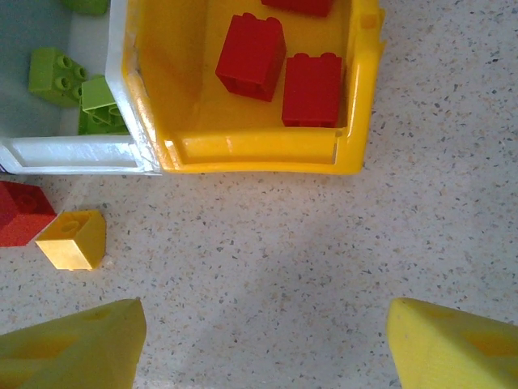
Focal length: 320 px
Sighting down the gripper, is the red lego at 252,57 within 0.05m of that line? Return JSON.
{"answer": false}
distance from fingertips to the yellow bin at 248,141? Report lengths in m. Return JSON.
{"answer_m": 0.107}
Along the direction of approach, how far does the red lego at 252,57 lie ahead of the tips? Report lengths in m. Return JSON.
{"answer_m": 0.138}
